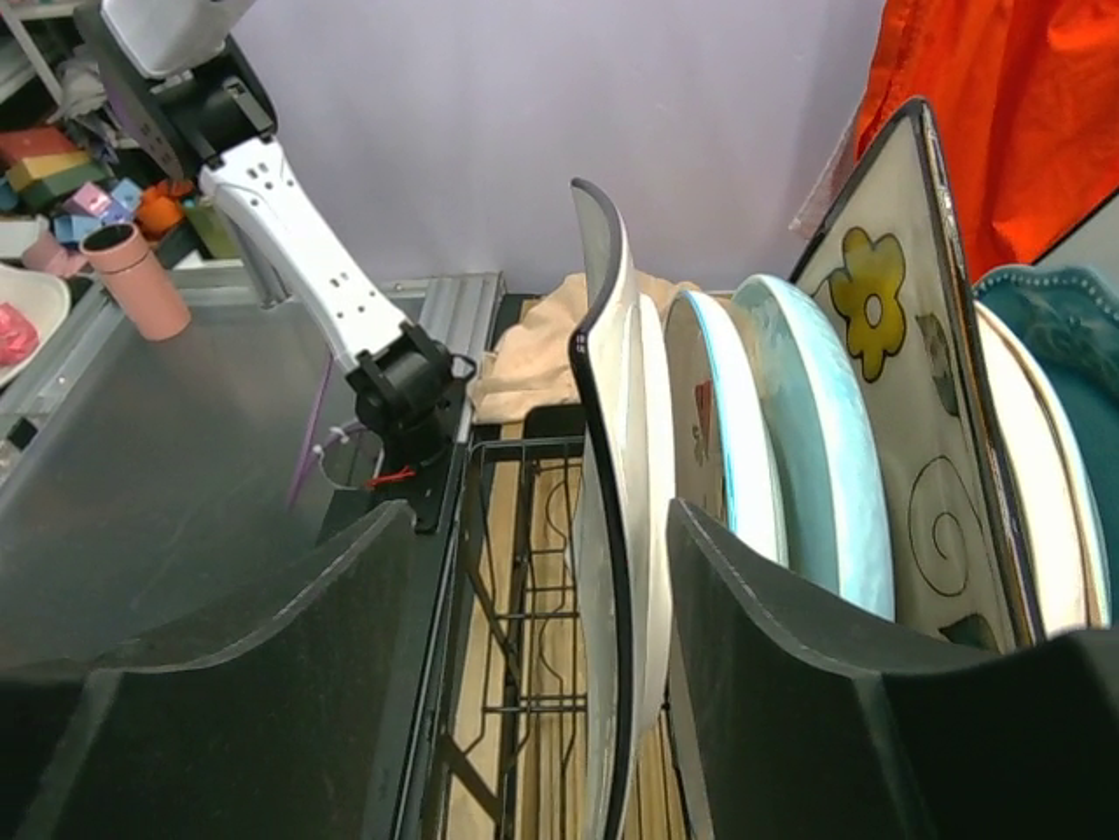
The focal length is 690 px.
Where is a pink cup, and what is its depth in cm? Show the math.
Location: (140, 280)
Endpoints: (113, 298), (161, 266)
Size in pixels = √((161 − 113)² + (298 − 266)²) = 58 px
Real size ≈ 6.7 cm
Depth = focal length × real size ÷ size in pixels = 690 × 6.7 ÷ 58 = 79.7 cm
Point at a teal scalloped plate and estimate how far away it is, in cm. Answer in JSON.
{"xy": [1049, 352], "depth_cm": 23.6}
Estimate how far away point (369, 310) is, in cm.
58.5
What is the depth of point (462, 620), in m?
0.58
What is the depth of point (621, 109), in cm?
71.6
